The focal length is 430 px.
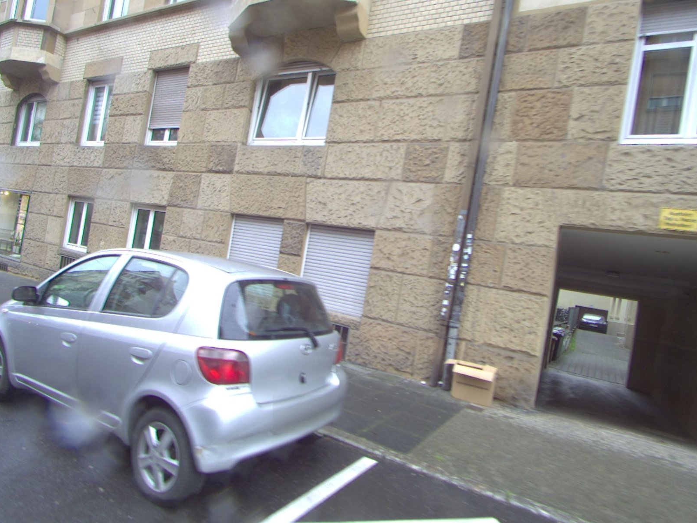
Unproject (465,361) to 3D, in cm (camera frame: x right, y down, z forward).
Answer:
(165, 136, 604)

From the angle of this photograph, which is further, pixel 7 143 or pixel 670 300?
pixel 7 143

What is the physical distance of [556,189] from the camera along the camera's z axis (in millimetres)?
5752

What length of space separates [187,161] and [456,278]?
6529 millimetres

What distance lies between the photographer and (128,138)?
1066 centimetres

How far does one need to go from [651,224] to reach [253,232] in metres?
6.42

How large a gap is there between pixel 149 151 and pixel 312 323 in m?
8.48

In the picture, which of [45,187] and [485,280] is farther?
[45,187]

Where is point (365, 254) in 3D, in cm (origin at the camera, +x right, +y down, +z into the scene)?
(28, -11, 716)

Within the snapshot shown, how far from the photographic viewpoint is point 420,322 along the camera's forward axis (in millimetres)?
6437

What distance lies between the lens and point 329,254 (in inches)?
296

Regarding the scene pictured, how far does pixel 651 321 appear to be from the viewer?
12.7 metres

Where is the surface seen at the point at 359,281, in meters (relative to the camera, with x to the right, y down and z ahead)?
(0.18, 0.32, 7.16)

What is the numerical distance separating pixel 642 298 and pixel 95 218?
15518 mm

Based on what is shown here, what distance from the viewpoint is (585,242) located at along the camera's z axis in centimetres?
678

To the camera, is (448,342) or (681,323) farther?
(681,323)

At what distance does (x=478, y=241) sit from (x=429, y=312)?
1.22m

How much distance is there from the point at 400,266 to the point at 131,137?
786 cm

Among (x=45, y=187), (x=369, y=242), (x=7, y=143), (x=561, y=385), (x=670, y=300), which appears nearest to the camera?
(x=369, y=242)

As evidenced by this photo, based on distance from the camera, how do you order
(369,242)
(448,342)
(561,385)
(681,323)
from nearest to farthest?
(448,342)
(369,242)
(681,323)
(561,385)

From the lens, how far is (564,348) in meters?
18.2

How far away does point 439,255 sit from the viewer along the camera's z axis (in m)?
6.40

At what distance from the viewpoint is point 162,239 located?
9.60 meters
